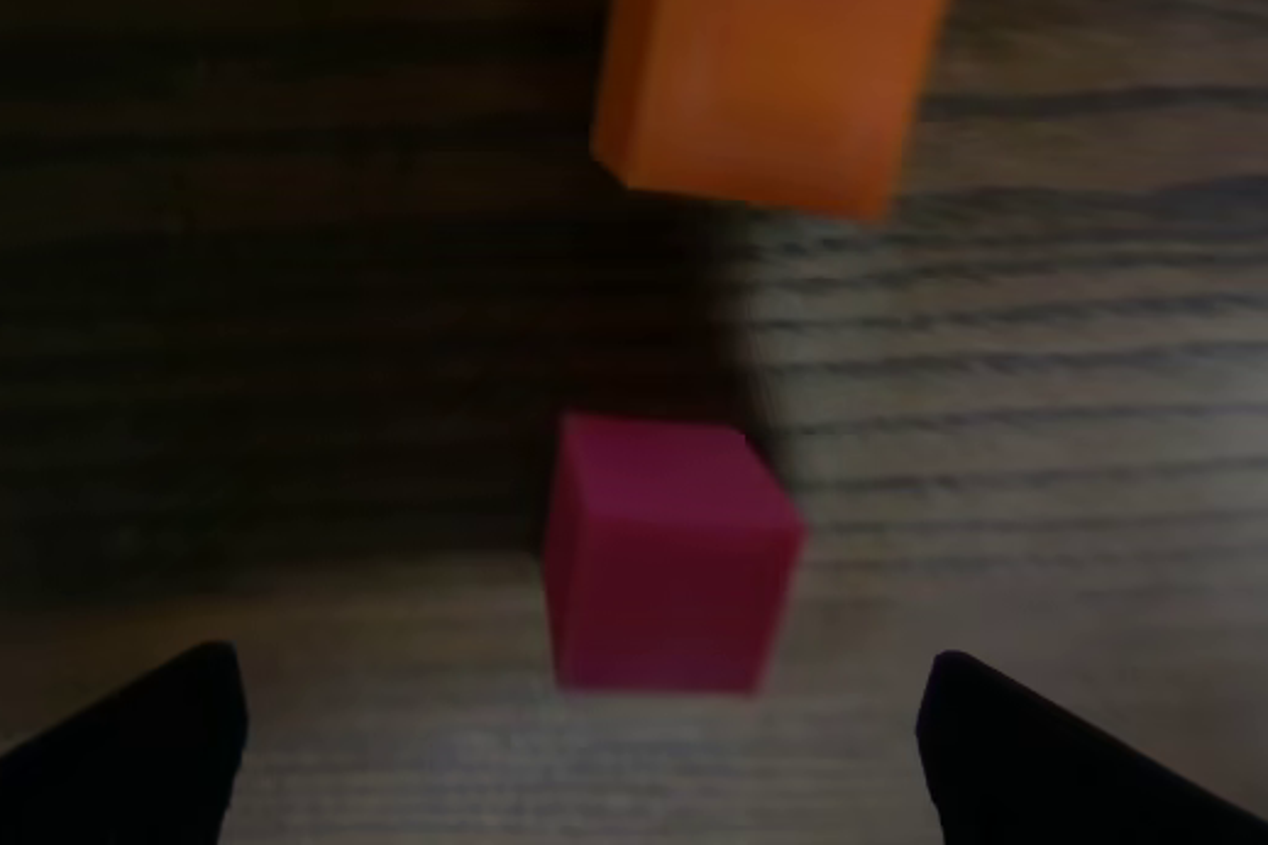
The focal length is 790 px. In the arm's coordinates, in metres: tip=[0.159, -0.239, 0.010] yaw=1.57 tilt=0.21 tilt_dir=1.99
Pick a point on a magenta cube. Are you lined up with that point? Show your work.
Magenta cube: at (668, 553)
Where the gripper would land: (573, 700)
Error right in the picture ≈ 0.011 m
Error up in the picture ≈ 0.022 m
Picture right, in the arm's axes = (cos(yaw), sin(yaw)) = (cos(1.57), sin(1.57)) = (0.001, 1.000)
Picture up, in the arm's axes = (-sin(yaw), cos(yaw)) = (-1.000, 0.001)
Move = error right * picture right + error up * picture up = 0.011 * (0.001, 1.000) + 0.022 * (-1.000, 0.001) = (-0.022, 0.011) m
Goal = tip + move = (0.159, -0.239) + (-0.022, 0.011) = (0.137, -0.228) m
Length of the move = sqrt((-0.022)^2 + 0.011^2) = 0.025 m
Lined up (within 0.02 m)? 0.025 >= 0.02, so no
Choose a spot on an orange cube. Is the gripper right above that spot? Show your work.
Orange cube: at (773, 76)
Where the gripper would land: (573, 700)
Error right in the picture ≈ 0.018 m
Error up in the picture ≈ 0.070 m
Picture right, in the arm's axes = (cos(yaw), sin(yaw)) = (cos(1.57), sin(1.57)) = (0.001, 1.000)
Picture up, in the arm's axes = (-sin(yaw), cos(yaw)) = (-1.000, 0.001)
Move = error right * picture right + error up * picture up = 0.018 * (0.001, 1.000) + 0.070 * (-1.000, 0.001) = (-0.070, 0.018) m
Goal = tip + move = (0.159, -0.239) + (-0.070, 0.018) = (0.089, -0.221) m
Length of the move = sqrt((-0.070)^2 + 0.018^2) = 0.072 m
Lined up (within 0.02 m)? 0.072 >= 0.02, so no
